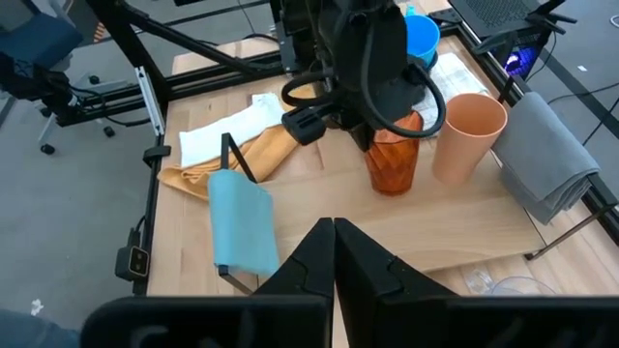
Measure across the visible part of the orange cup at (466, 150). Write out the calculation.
Real span ≈ 13.7 cm
Opposite edges: (458, 184), (482, 94)
Span in the image = √((482 − 458)² + (184 − 94)²) = 93 px
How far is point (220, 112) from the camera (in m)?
0.728
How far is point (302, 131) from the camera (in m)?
0.339
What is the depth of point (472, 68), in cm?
68.5
